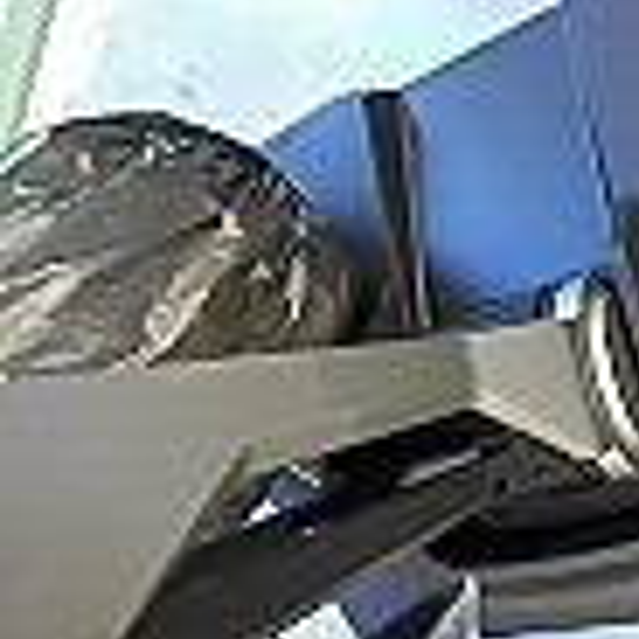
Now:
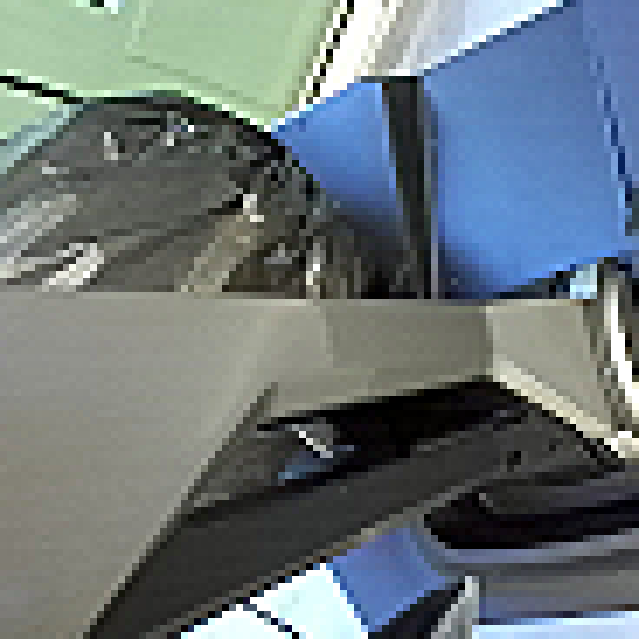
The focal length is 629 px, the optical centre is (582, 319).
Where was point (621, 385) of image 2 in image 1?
[607, 405]
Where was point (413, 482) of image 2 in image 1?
[398, 523]
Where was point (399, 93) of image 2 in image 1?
[379, 108]
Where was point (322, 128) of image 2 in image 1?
[306, 142]
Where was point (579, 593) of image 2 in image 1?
[574, 607]
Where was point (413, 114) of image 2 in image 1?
[393, 128]
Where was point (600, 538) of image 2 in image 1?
[595, 551]
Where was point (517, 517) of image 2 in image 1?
[510, 532]
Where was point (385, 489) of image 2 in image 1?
[365, 533]
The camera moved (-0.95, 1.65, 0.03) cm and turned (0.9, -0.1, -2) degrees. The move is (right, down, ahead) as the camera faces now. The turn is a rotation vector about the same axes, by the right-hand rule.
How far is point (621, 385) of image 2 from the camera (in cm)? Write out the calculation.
In image 1: (607, 405)
Lens distortion: small
With the camera's turn undone = (607, 405) rotated by (-0.9, 0.1, 2) degrees = (605, 416)
Disparity in y = 416 - 385 = 31 px
Pixels from centre = 416 - 319 = 97 px
Depth = (focal length * move down - pixels from centre * move ahead) / disparity = (629 * 1.65 - 97 * 0.03) / 31 = (1037.85 - 2.91) / 31 = 1034.94 / 31 = 33.4 cm
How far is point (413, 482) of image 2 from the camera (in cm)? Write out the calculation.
In image 1: (398, 523)
Lens distortion: small
With the camera's turn undone = (398, 523) rotated by (-0.9, 0.1, 2) degrees = (391, 527)
Disparity in y = 527 - 482 = 45 px
Pixels from centre = 527 - 319 = 208 px
Depth = (focal length * move down - pixels from centre * move ahead) / disparity = (629 * 1.65 - 208 * 0.03) / 45 = (1037.85 - 6.24) / 45 = 1031.61 / 45 = 22.9 cm
